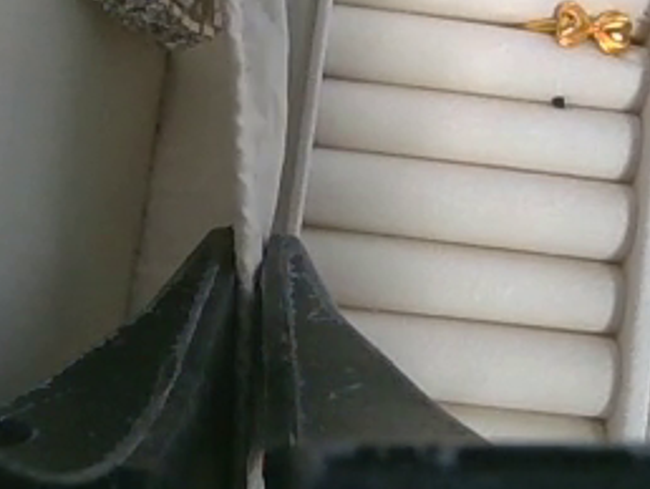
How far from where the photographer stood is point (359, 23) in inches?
6.84

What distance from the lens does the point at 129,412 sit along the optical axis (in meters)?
0.083

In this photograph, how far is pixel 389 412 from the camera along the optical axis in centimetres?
8.4

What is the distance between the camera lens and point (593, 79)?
0.175 m

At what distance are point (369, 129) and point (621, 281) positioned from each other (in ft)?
0.169

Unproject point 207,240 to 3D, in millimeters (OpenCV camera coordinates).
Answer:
(-17, -1, 140)

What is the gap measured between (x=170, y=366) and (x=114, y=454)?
23 mm

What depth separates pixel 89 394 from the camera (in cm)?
8.7

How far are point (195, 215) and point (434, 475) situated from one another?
0.453 ft

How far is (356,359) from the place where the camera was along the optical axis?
9.8 cm

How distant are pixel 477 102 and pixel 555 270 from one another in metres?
0.033

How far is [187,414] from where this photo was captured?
84mm

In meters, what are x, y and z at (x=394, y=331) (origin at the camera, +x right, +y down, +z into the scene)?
(0.012, 0.015, 0.177)

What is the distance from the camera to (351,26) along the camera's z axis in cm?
17.4

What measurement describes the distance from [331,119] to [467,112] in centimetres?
2.4

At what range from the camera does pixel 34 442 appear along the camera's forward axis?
0.245ft

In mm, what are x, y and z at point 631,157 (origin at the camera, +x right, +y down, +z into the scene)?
(54, -16, 175)
